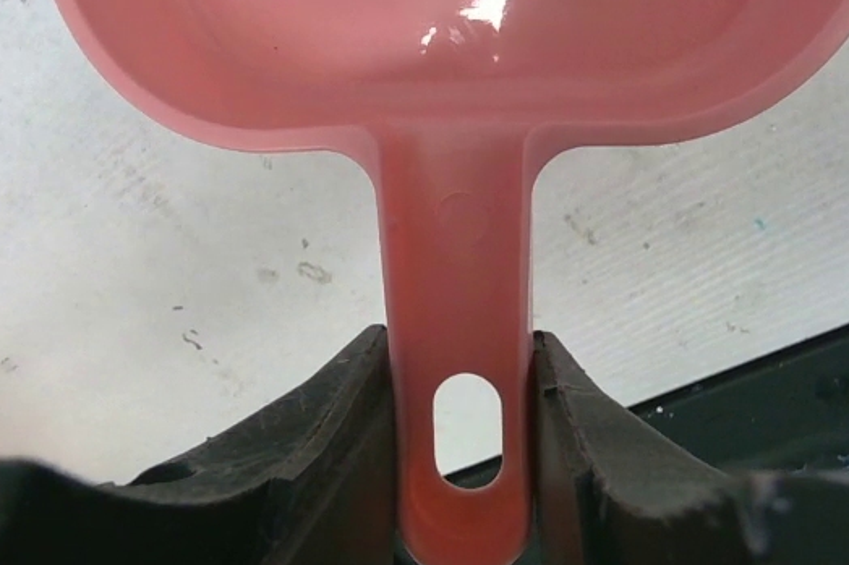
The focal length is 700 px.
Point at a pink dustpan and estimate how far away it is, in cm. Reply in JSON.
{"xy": [443, 20], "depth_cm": 14.1}
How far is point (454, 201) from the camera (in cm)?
11.8
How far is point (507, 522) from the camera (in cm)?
12.8
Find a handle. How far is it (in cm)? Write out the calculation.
Location: (451, 177)
Edges: (391, 353), (529, 353)
Size in pixels = 529 − 391 = 138 px
True size ≈ 2.4 cm
Depth = focal length × true size ÷ size in pixels = 700 × 2.4 ÷ 138 = 12.2 cm
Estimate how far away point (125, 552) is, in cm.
4.1
